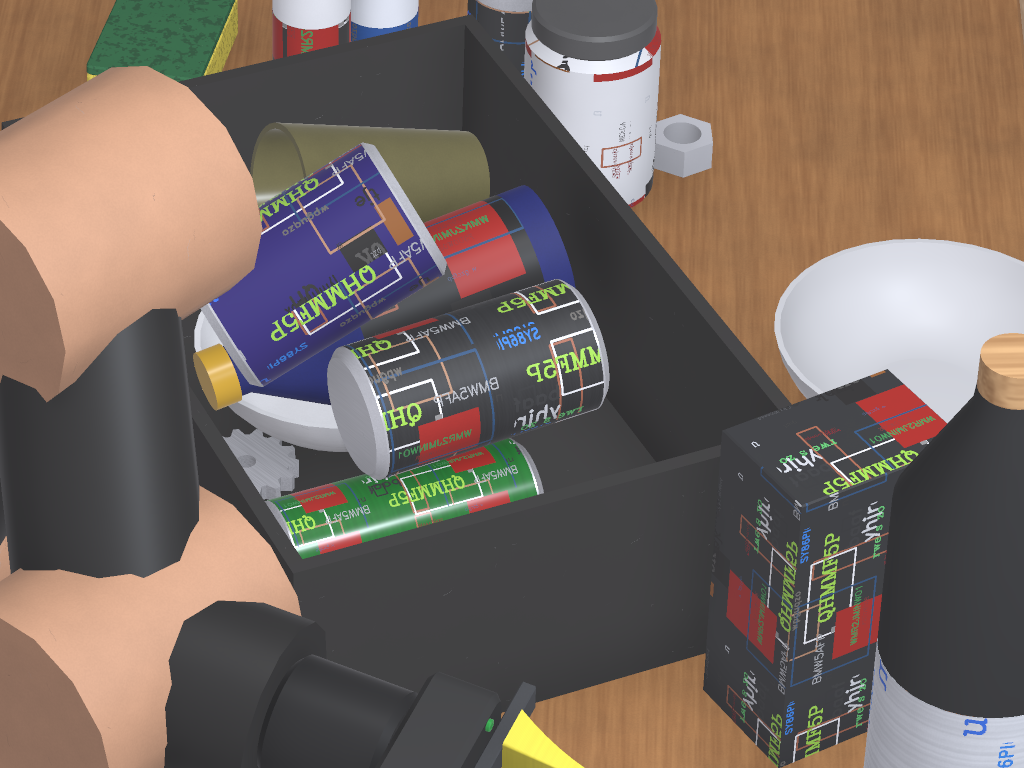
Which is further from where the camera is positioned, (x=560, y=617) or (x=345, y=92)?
(x=345, y=92)

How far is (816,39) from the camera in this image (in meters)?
2.504

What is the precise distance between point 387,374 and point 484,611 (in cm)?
13.0

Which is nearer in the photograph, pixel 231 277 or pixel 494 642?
pixel 231 277

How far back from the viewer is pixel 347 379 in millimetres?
2069

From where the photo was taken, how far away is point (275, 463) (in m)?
2.168

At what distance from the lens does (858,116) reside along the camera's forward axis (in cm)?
244.3

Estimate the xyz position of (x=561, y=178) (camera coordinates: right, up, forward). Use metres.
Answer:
(0.025, 0.104, 2.216)

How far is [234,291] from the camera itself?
2053 mm

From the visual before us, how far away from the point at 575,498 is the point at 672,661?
5.13 inches

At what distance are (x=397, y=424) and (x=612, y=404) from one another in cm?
20.2

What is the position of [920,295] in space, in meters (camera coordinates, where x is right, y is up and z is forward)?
(0.212, 0.046, 2.278)

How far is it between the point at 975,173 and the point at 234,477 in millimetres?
585

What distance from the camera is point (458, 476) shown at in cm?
209.5

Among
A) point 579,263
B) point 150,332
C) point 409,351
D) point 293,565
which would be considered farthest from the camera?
point 579,263

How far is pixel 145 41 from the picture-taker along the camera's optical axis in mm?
2425

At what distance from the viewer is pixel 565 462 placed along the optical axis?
2.189 meters
